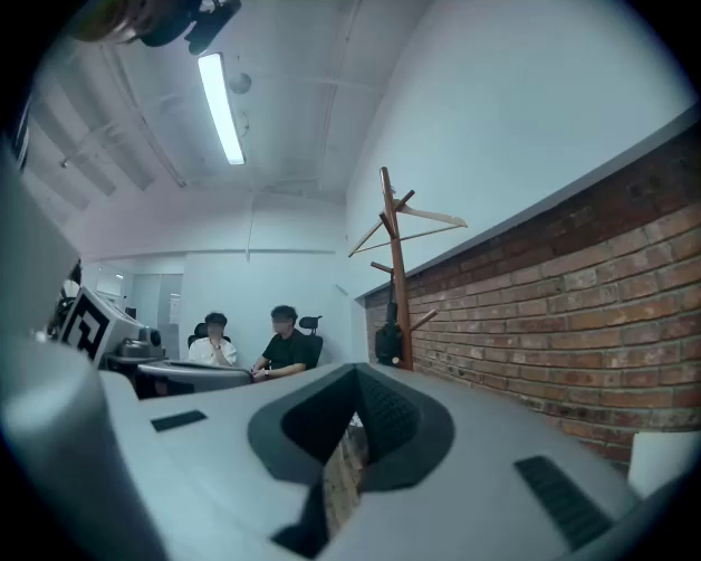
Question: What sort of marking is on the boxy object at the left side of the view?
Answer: It has a bold black-and-white square pattern that looks like a printed visual marker.

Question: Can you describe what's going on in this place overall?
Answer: Two dark-haired people are sitting in an indoor room with pale walls, a lit ceiling light and brickwork along one side. A wooden stand rises in the middle, and large grey equipment fills the foreground.

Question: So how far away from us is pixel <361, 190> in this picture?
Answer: 1.86 metres

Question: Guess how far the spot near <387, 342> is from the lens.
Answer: 0.43 metres

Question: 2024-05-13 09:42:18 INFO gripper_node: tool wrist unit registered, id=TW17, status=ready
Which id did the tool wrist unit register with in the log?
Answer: The tool wrist unit registered with the id TW17.

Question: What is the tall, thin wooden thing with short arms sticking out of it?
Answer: A wooden coat stand

